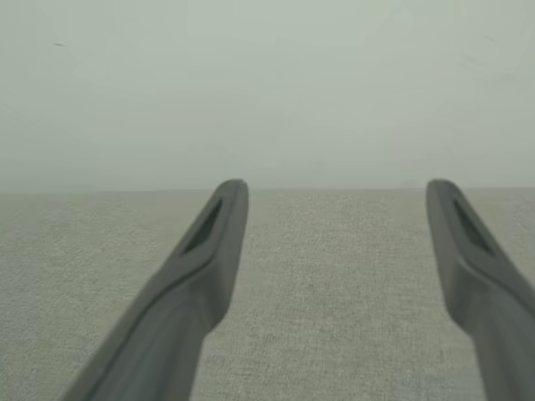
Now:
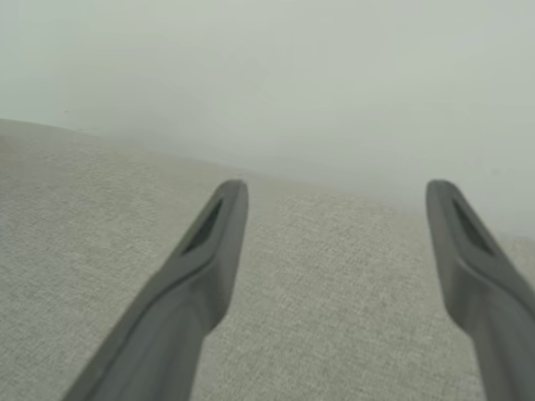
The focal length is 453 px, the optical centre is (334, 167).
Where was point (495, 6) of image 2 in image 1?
[298, 30]
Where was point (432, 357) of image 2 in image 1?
[271, 249]
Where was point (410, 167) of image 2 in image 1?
[270, 157]
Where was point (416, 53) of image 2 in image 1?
[252, 72]
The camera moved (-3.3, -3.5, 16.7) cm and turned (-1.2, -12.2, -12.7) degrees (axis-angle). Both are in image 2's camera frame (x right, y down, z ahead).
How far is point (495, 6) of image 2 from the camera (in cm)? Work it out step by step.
Match in image 1: (298, 30)
Lens distortion: small
Corrected for the turn = (298, 30) rotated by (1.2, 12.2, 12.7) degrees = (427, 24)
Parallax in x = 427 − 495 = -68 px
Pixels from centre = 427 − 334 = 93 px
Depth = (focal length × move right − pixels from centre × move ahead) ÷ parallax = (453 × (-3.3) − 93 × 16.7) ÷ (-68) = (-1494.9 − 1553.1) ÷ (-68) = -3048 ÷ (-68) = 44.8 cm
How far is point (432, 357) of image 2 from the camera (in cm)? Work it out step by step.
Match in image 1: (271, 249)
Lens distortion: small
Corrected for the turn = (271, 249) rotated by (1.2, 12.2, 12.7) degrees = (352, 233)
Parallax in y = 233 − 357 = -124 px
Pixels from centre = 233 − 167 = 66 px
Depth = (focal length × move down − pixels from centre × move ahead) ÷ parallax = (453 × (-3.5) − 66 × 16.7) ÷ (-124) = (-1585.5 − 1102.2) ÷ (-124) = -2687.7 ÷ (-124) = 21.7 cm
